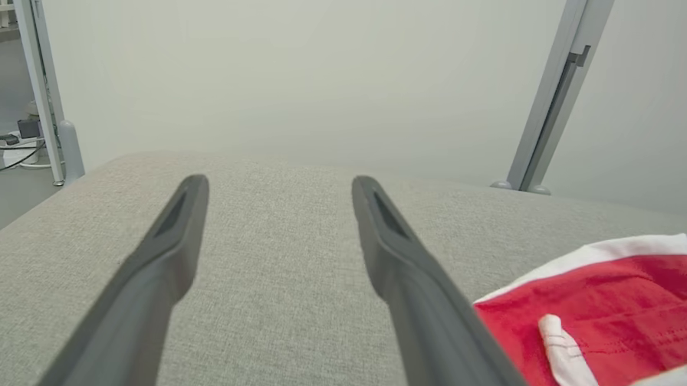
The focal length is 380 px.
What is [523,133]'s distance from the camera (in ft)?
2.389

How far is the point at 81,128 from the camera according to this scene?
2.693ft

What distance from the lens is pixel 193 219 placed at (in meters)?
0.085

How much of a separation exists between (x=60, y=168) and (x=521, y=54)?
3.782ft

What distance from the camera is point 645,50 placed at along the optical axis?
0.641 metres

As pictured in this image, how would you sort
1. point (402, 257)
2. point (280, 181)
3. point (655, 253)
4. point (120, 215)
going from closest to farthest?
point (402, 257) → point (655, 253) → point (120, 215) → point (280, 181)

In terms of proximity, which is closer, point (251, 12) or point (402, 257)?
point (402, 257)

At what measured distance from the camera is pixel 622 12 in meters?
0.615

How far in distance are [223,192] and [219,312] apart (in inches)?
6.49

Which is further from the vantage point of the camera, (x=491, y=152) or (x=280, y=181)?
(x=491, y=152)

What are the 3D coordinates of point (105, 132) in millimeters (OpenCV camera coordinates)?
(-566, -143, 818)

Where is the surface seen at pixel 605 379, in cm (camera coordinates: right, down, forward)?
(13.9, 9.9, 22.5)

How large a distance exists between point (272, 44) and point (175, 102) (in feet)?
0.839

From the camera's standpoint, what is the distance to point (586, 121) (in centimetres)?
70.8

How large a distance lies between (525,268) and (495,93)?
45.0cm

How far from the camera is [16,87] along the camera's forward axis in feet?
5.466

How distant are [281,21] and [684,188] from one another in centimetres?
79.7

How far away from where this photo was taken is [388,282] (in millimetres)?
82

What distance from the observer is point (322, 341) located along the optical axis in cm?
24.7

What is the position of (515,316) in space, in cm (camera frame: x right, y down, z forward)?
(10.5, 7.6, 25.4)

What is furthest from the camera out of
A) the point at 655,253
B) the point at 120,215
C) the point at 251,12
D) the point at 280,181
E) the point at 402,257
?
the point at 251,12

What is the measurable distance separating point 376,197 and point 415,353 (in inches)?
1.54

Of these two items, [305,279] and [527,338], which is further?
[305,279]
